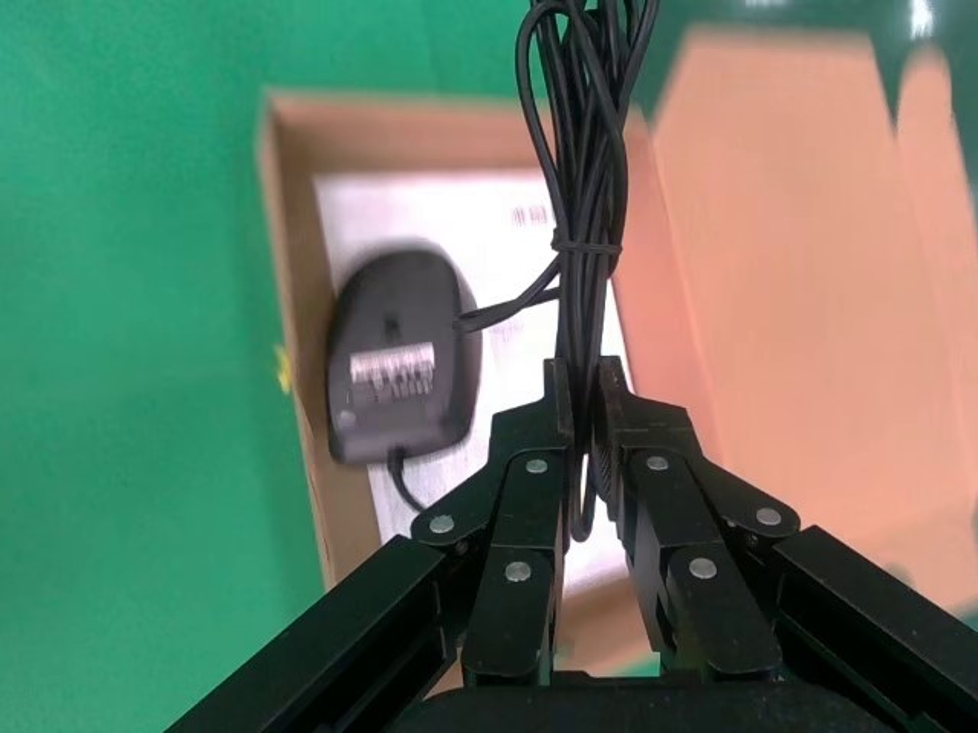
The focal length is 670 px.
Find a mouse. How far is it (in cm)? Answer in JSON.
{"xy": [401, 351], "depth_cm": 26.9}
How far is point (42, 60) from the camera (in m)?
0.27
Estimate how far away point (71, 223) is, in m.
0.26
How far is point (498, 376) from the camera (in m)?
0.33
